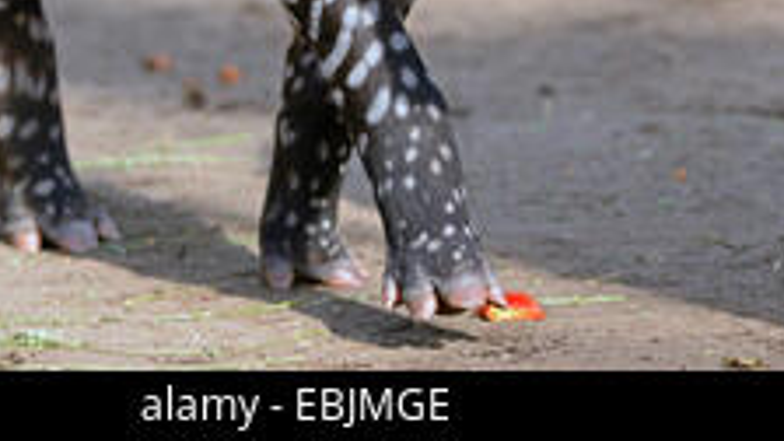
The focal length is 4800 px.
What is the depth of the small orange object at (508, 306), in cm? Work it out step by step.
Endpoints: (479, 312), (544, 309)
Physical span ≈ 12.7 cm
Span in the image = √((544 − 479)² + (312 − 309)²) = 65 px
Distance = focal length × physical span ÷ span in the image = 4800 × 12.7 ÷ 65 = 937.8 cm
